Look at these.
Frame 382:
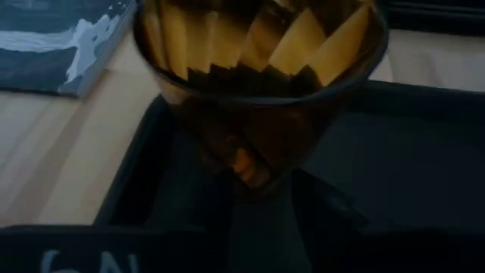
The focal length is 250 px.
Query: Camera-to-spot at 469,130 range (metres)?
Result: I'd say 0.20 m.
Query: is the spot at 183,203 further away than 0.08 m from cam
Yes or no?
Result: yes
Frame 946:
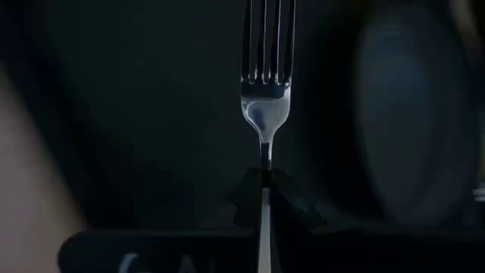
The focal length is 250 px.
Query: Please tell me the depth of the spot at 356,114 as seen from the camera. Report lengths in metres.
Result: 0.25 m or so.
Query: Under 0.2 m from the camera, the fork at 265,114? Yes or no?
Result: yes
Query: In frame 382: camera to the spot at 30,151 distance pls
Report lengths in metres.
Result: The depth is 0.19 m.
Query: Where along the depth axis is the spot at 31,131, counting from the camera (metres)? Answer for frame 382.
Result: Maybe 0.20 m.
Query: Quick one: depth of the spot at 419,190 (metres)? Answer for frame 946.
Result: I'd estimate 0.29 m.
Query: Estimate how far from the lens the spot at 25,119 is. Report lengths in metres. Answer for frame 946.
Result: Maybe 0.12 m.
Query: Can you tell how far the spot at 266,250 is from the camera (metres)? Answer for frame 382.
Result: Maybe 0.15 m.
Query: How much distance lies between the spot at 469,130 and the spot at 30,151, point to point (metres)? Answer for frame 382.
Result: They're about 0.35 m apart.
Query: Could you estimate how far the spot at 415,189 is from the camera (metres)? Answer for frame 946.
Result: 0.29 m.
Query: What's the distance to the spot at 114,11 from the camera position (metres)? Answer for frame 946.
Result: Around 0.14 m.
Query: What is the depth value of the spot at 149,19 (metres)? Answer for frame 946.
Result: Close to 0.15 m.
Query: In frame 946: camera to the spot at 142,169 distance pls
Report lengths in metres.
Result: About 0.15 m.
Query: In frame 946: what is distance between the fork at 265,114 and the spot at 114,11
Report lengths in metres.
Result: About 0.11 m.
